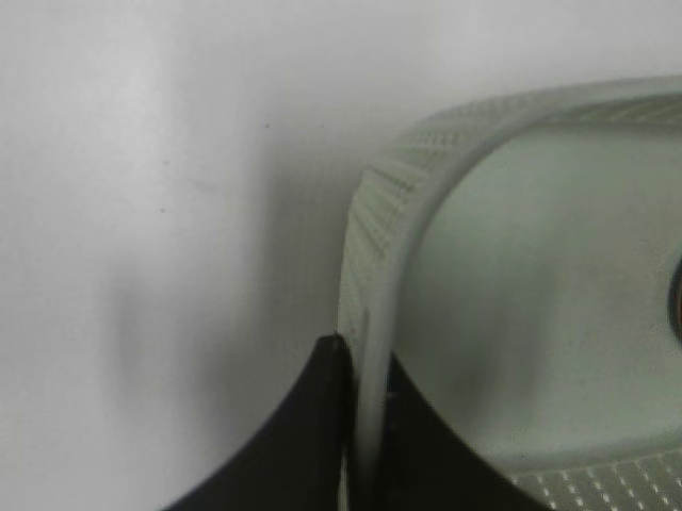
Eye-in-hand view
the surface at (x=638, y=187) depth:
189 millimetres
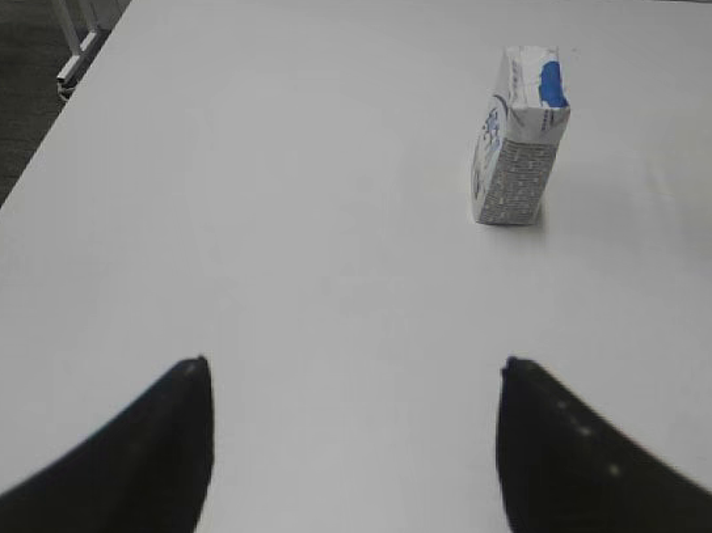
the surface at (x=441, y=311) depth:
389 millimetres
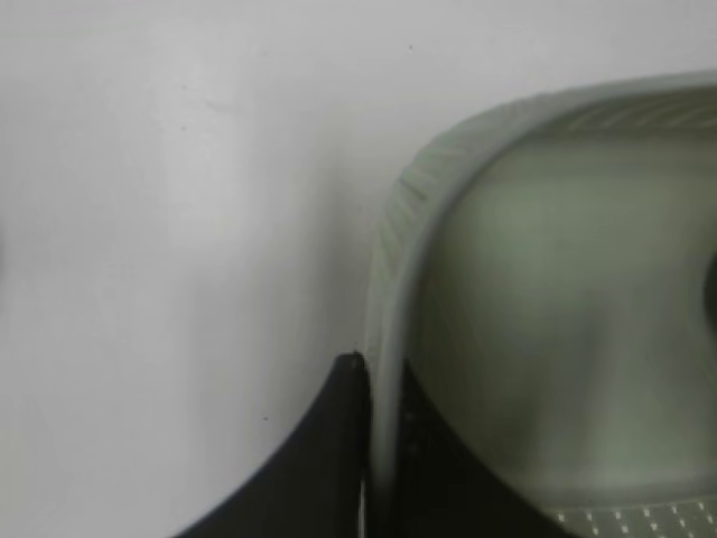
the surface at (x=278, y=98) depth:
212 millimetres
